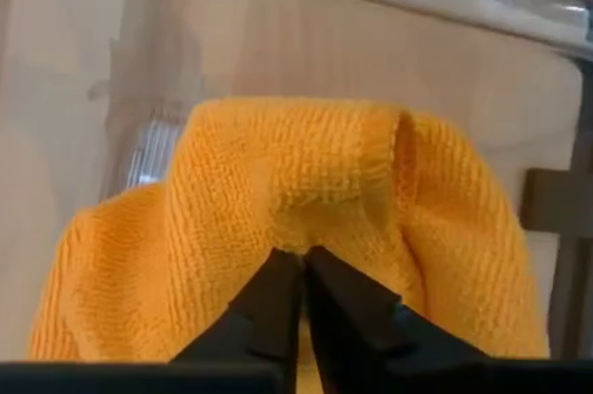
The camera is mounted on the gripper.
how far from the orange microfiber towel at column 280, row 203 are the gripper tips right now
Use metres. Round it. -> Approx. 0.02 m.
